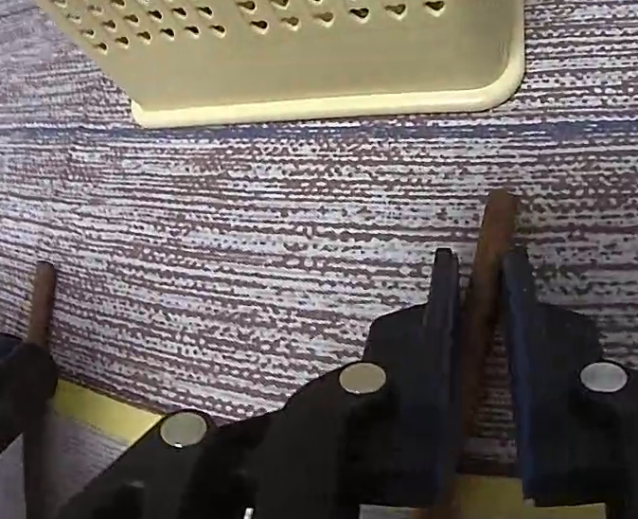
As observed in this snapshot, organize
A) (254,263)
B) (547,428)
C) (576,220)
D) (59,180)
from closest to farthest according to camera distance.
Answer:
1. (547,428)
2. (576,220)
3. (254,263)
4. (59,180)

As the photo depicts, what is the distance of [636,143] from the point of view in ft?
0.406

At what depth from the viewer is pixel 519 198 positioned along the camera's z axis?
132mm

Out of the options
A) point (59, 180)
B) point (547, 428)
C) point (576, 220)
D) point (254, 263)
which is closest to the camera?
point (547, 428)

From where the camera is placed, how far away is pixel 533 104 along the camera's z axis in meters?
0.139

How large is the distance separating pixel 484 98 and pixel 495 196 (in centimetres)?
2.8

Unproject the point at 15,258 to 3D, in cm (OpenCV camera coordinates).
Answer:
(-11.3, 0.6, 19.6)

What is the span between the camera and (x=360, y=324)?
13.7 centimetres

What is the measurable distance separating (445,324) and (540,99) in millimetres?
76

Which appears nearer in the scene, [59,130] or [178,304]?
[178,304]

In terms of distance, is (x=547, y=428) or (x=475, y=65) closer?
(x=547, y=428)

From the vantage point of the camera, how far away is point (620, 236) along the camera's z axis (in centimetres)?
11.9

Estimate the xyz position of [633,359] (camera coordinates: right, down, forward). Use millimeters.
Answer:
(64, 24, 109)

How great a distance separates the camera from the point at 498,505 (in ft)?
0.361

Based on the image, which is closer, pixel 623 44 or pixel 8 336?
pixel 623 44

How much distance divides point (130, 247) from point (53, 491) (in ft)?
0.260

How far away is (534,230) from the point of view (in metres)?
0.128

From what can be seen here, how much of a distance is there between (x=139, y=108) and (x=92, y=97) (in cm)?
3.6

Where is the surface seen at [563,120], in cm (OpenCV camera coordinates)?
(6.1, -3.4, 13.4)

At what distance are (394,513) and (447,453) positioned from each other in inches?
2.07

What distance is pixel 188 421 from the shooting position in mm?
79

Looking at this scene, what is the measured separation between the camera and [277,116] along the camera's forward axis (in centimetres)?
16.7
